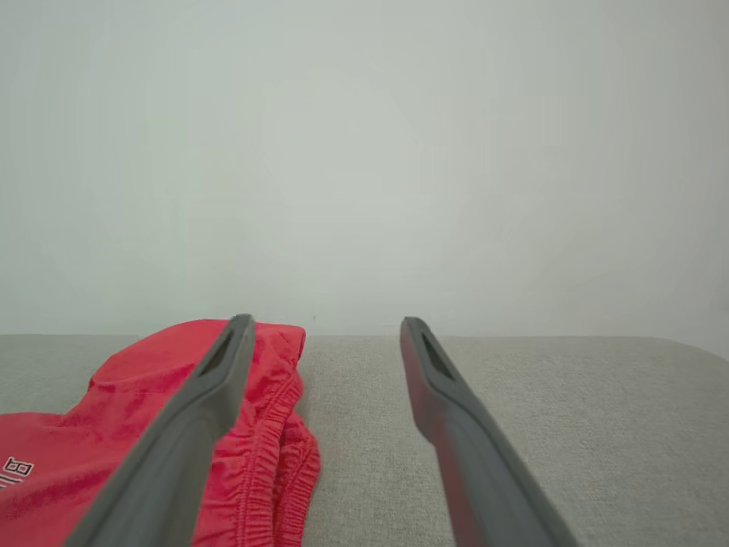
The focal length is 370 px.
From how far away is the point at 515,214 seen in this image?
66.4cm

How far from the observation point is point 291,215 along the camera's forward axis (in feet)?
2.205

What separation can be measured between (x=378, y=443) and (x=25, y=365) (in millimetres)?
458

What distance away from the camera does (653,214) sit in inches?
25.98

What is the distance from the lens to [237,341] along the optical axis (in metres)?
0.093

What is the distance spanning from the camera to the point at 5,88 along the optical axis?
0.627 metres

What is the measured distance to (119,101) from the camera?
633mm

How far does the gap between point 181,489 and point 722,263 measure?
35.64 inches

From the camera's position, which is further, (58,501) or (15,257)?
(15,257)

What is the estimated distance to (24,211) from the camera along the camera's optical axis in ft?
2.244

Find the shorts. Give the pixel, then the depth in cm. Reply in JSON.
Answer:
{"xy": [121, 413], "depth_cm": 24.5}

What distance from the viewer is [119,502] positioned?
0.174 feet

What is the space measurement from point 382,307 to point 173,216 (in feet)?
1.402

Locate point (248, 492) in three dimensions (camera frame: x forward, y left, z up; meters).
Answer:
(0.172, 0.057, -0.109)

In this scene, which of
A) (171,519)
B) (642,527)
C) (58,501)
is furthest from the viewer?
(642,527)

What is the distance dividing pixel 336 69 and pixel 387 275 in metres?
0.349

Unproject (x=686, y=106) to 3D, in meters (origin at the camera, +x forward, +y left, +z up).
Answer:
(0.615, -0.496, 0.257)

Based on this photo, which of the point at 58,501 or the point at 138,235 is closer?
the point at 58,501
